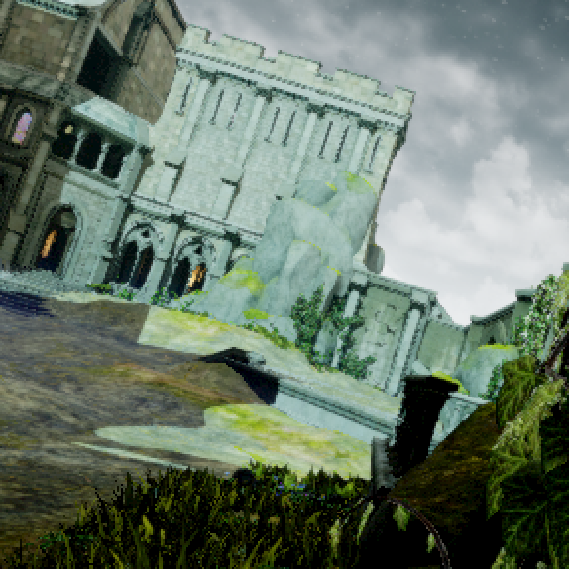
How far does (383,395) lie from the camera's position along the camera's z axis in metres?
28.6

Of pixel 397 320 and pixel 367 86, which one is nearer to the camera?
pixel 397 320

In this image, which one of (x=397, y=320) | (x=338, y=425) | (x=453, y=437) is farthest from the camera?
(x=397, y=320)

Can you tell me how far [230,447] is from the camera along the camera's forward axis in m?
11.7

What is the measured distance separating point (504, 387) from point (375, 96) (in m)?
37.0

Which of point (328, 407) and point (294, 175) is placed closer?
point (328, 407)

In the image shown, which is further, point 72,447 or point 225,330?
point 225,330

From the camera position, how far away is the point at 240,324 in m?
33.0

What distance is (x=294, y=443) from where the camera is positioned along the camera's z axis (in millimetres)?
13452

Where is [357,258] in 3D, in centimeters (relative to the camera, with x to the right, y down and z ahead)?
(426, -138, 3550)

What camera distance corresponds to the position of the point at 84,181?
3652cm

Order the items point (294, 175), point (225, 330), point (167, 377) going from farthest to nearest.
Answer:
point (294, 175), point (225, 330), point (167, 377)

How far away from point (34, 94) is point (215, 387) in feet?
79.1

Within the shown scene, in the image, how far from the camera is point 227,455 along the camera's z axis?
1078 centimetres

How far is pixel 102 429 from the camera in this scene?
1062 cm

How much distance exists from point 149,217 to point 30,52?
10.6m

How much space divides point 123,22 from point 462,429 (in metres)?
40.5

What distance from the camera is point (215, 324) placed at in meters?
29.7

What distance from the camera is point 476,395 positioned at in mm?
18139

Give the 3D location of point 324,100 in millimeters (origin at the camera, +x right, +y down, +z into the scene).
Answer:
(2487, -10562, 37259)

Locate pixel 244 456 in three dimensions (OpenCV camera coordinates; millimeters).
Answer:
(-634, 2990, 10940)

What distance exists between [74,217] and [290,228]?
11783 millimetres

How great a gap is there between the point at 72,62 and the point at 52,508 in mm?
35277
